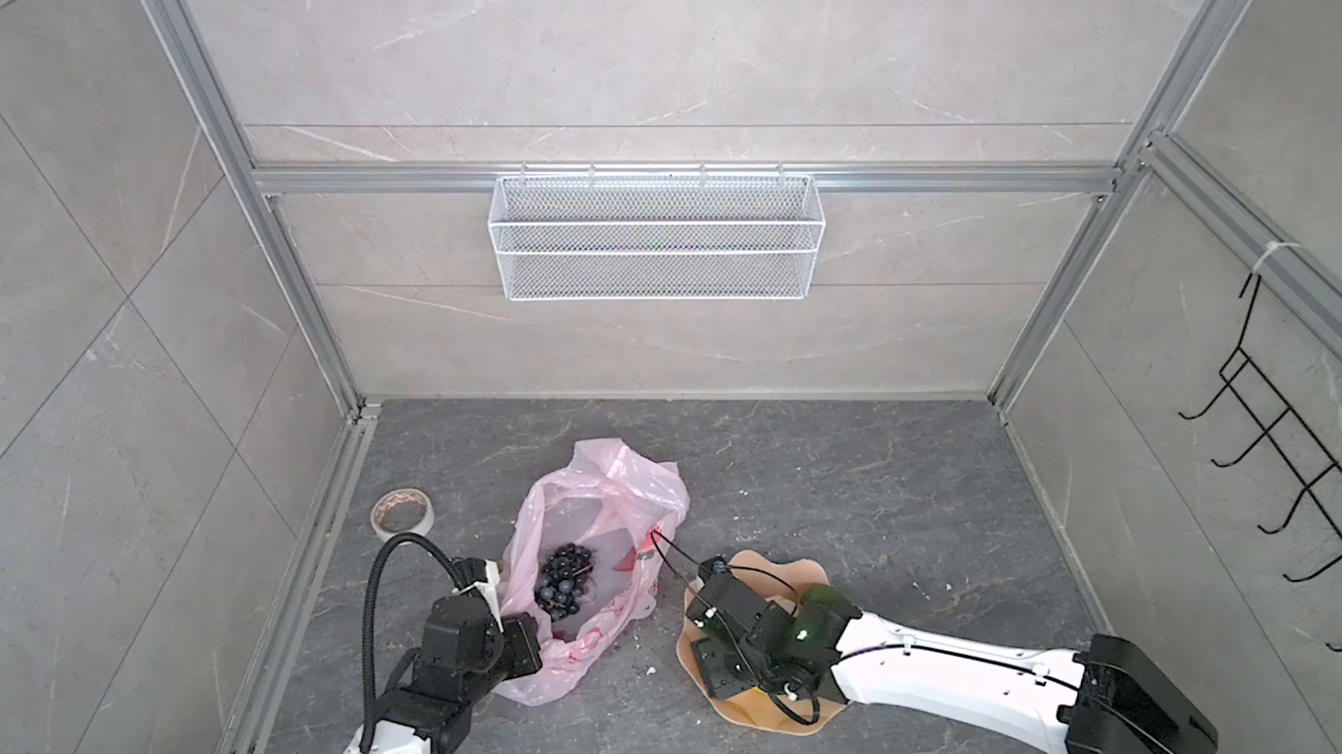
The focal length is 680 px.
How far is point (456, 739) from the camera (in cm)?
64.4
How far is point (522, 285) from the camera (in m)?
0.975
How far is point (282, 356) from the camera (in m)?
1.052
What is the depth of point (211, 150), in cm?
87.4
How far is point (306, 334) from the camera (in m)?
1.113
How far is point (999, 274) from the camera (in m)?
1.078
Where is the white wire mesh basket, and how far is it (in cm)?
(554, 245), 95.6 cm
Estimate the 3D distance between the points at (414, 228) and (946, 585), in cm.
94.5
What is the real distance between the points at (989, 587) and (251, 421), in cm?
109.0
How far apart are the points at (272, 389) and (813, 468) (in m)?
0.854
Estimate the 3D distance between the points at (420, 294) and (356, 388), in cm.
25.8
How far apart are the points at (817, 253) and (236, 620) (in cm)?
93.6
